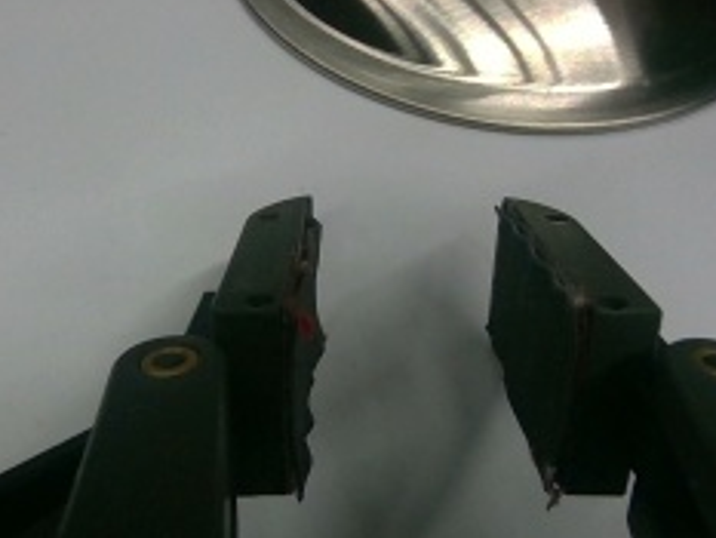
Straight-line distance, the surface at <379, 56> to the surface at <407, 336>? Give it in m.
0.06 meters
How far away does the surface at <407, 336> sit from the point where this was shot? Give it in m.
0.11 meters
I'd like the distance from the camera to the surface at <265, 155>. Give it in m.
0.13 meters
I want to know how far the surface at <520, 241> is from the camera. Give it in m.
0.09 meters
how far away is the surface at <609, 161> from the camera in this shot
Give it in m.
0.13 meters
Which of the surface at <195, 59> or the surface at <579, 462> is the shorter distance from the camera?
the surface at <579, 462>
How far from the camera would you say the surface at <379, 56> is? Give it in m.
0.14 meters
